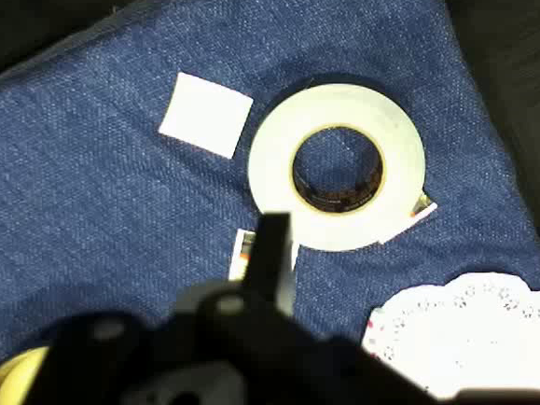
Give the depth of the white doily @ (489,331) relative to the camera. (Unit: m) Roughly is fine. ~0.68 m
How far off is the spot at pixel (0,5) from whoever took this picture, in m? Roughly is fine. ~1.29 m
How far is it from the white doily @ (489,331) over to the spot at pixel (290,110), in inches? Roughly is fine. ~13 in
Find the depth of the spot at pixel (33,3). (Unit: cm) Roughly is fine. ~129 cm
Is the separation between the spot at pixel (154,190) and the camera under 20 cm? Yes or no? no
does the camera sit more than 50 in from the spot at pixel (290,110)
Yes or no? no
